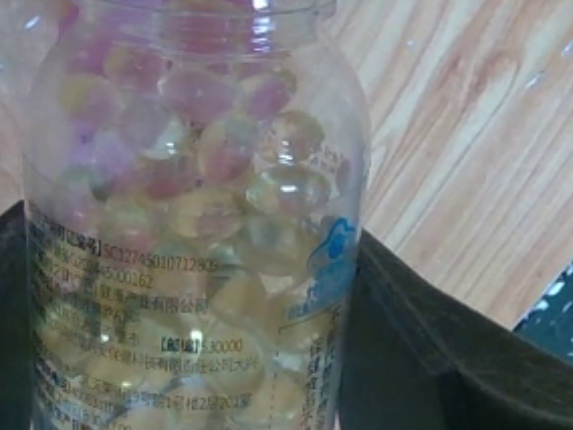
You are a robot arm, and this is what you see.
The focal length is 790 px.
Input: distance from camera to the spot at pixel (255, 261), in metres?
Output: 0.11
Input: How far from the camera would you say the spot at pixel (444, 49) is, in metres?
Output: 0.18
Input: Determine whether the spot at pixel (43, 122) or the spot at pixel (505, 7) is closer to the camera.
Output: spot at pixel (43, 122)
